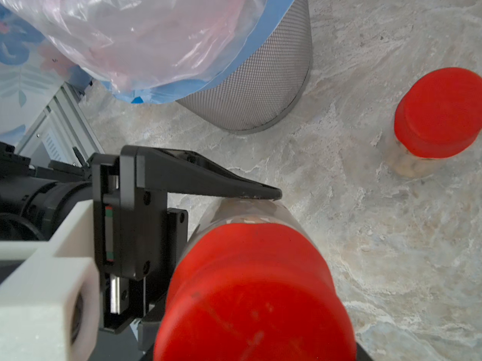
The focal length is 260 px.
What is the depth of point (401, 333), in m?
0.33
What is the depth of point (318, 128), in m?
0.39
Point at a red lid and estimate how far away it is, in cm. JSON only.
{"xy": [444, 108], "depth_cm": 22.3}
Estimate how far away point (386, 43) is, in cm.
36.6
